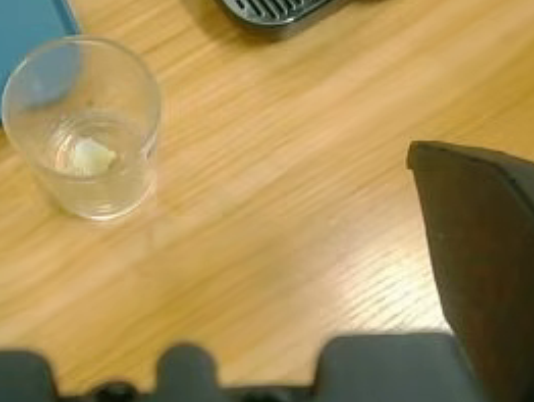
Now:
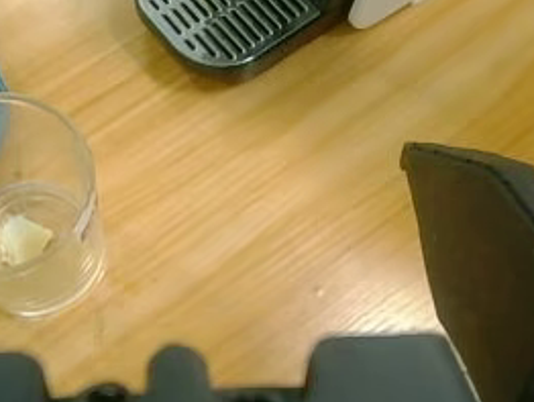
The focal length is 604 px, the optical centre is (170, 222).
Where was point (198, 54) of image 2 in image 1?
[246, 12]
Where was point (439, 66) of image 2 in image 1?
[456, 34]
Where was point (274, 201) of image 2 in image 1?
[301, 142]
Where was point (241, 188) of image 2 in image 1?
[275, 130]
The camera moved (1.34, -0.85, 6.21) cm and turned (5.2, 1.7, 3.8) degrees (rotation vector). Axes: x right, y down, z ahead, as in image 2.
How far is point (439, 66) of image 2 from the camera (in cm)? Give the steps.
In image 1: (456, 34)
Lens distortion: small
Corrected for the turn = (456, 34) rotated by (-5.2, -1.7, -3.8) degrees = (417, 78)
Shift in x = 417 - 439 = -22 px
Pixels from centre = 417 - 170 = 247 px
Depth = (focal length * move right - pixels from centre * move ahead) / shift = (604 * 1.34 - 247 * 6.21) / (-22) = (809.36 - 1533.87) / (-22) = -724.51 / (-22) = 32.9 cm
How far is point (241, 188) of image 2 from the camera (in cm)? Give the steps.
In image 1: (275, 130)
Lens distortion: small
Corrected for the turn = (275, 130) rotated by (-5.2, -1.7, -3.8) degrees = (251, 180)
Shift in x = 251 - 241 = 10 px
Pixels from centre = 251 - 170 = 81 px
Depth = (focal length * move right - pixels from centre * move ahead) / shift = (604 * 1.34 - 81 * 6.21) / 10 = (809.36 - 503.01) / 10 = 306.35 / 10 = 30.6 cm
